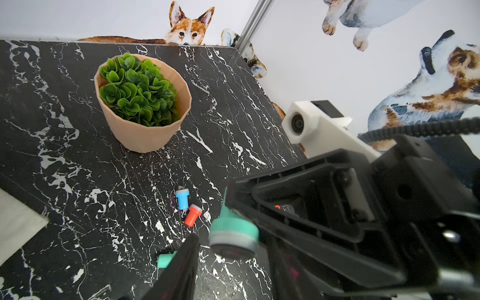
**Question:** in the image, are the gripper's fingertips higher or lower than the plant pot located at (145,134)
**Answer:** lower

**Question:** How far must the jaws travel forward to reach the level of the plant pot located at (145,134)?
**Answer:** ~174 millimetres

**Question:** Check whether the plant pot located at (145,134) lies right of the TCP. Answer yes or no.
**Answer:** no

